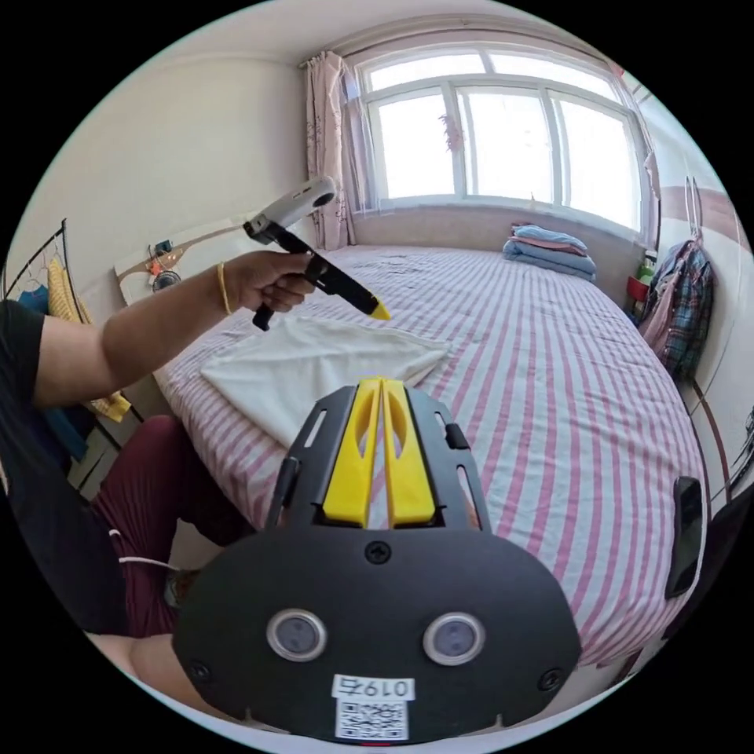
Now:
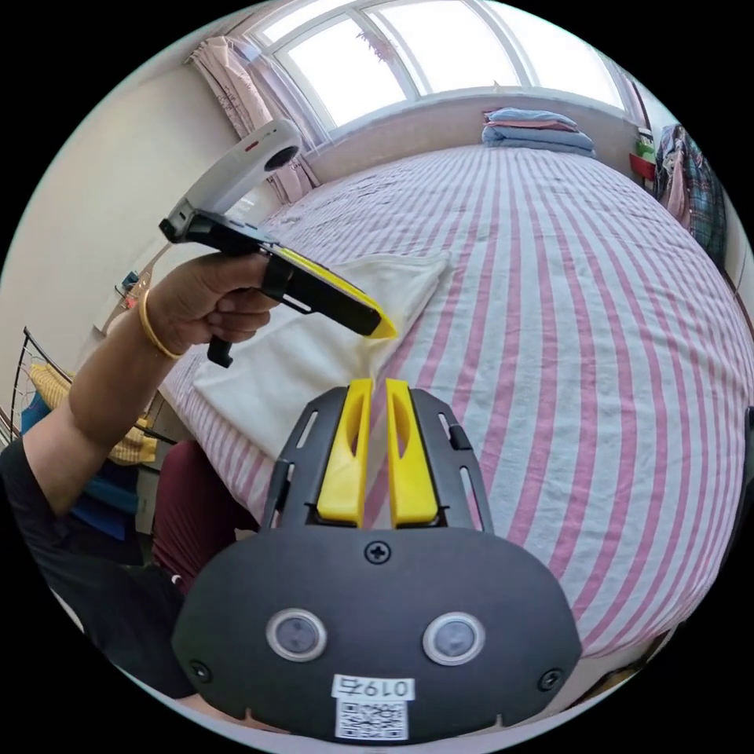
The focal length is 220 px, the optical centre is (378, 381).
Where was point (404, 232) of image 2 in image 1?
[420, 318]
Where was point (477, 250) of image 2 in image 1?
[470, 349]
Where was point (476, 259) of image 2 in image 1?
[467, 355]
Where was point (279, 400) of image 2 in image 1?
[299, 409]
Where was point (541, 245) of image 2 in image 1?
[516, 355]
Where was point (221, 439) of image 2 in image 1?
[228, 425]
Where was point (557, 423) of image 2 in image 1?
[499, 464]
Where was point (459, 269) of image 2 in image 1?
[454, 359]
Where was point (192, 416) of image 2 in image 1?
[190, 398]
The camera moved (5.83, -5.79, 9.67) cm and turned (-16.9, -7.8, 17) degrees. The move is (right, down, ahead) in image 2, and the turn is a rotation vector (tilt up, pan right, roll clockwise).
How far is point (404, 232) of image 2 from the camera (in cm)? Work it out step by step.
Same point in image 1: (420, 318)
Lens distortion: too large to triangulate
Depth by eye ≈ 44.5 cm
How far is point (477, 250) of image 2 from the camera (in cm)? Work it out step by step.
Same point in image 1: (470, 349)
Lens distortion: too large to triangulate
Depth by eye ≈ 31.0 cm
